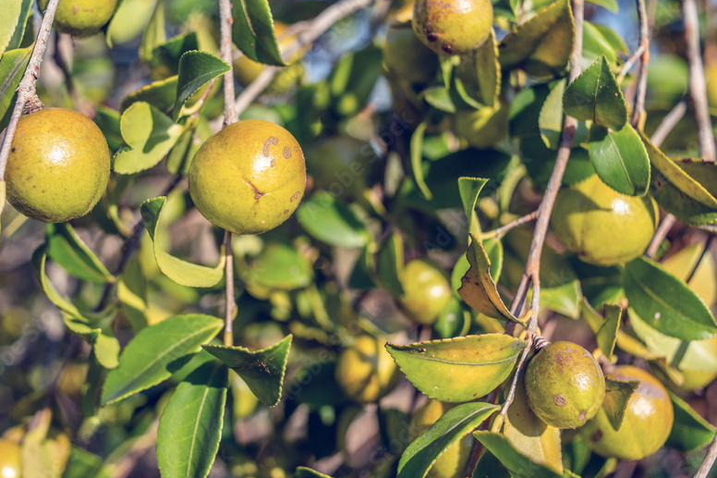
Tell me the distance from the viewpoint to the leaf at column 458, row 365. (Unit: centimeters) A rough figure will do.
25cm
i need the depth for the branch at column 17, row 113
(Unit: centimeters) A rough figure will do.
24cm
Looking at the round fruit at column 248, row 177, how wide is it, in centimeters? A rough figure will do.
4cm
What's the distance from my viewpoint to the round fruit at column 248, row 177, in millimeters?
253mm
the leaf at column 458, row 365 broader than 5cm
Nope
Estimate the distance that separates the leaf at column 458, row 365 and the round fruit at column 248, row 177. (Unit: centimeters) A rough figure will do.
9cm
